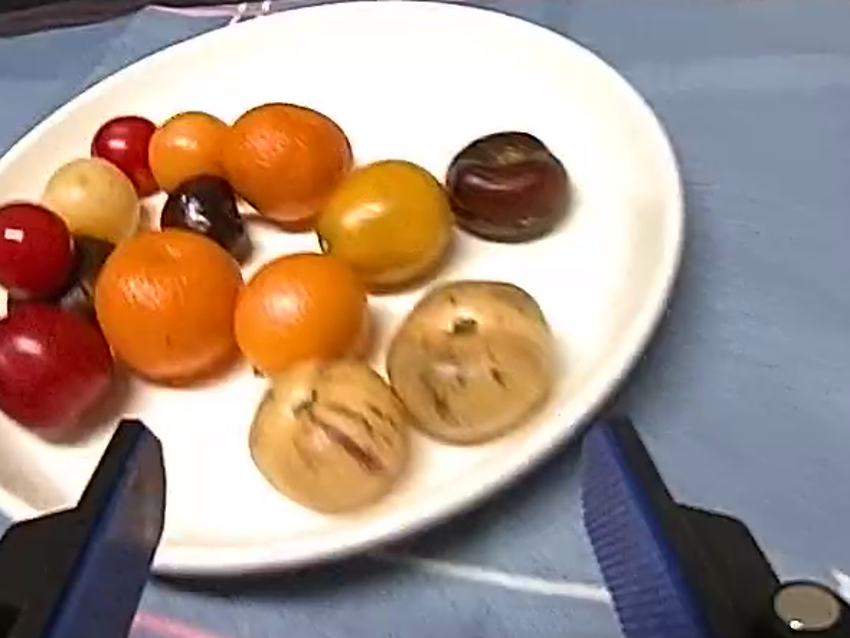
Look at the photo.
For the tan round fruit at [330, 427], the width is 4 cm.
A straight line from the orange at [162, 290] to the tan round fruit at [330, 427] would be 7 cm long.
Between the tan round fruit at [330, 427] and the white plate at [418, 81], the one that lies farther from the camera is the white plate.
